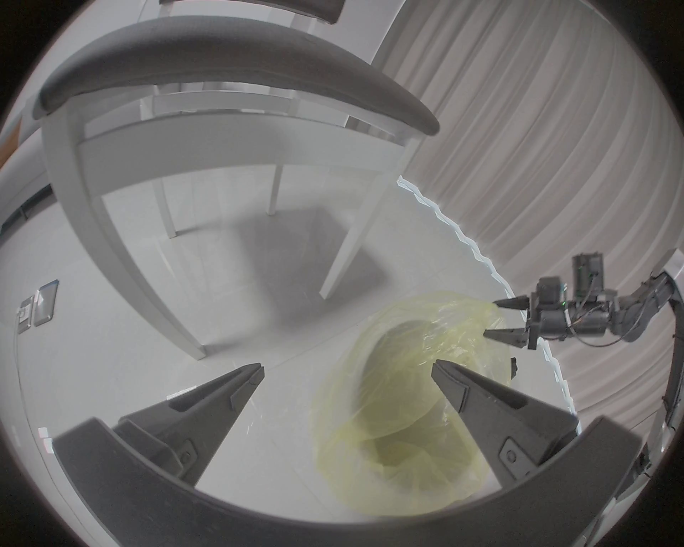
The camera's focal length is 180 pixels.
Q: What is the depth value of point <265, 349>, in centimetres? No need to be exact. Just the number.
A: 37
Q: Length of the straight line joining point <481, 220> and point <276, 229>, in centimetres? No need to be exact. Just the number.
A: 129
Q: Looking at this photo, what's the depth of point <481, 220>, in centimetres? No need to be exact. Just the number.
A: 106
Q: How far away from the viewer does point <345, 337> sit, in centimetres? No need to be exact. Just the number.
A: 45
